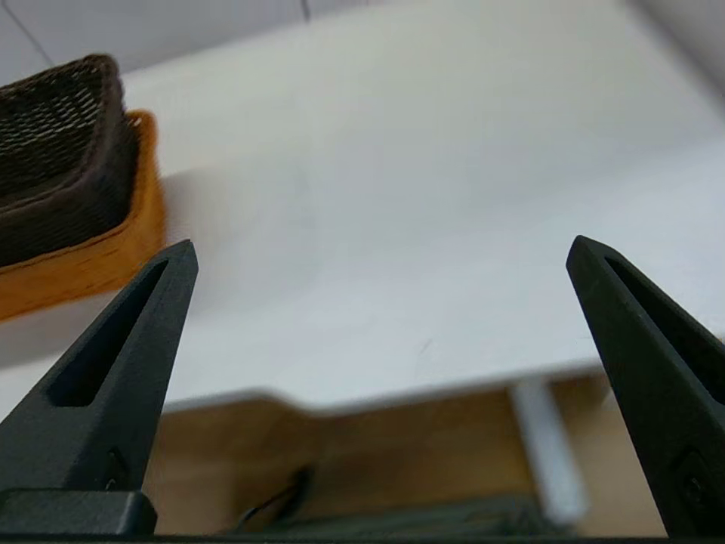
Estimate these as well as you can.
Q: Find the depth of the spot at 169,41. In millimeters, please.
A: 630 millimeters
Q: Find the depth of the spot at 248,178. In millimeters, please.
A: 483 millimeters
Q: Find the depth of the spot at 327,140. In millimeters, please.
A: 491 millimeters
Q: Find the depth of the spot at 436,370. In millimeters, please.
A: 348 millimeters
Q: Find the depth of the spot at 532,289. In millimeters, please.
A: 375 millimeters
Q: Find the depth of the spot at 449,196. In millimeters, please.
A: 433 millimeters
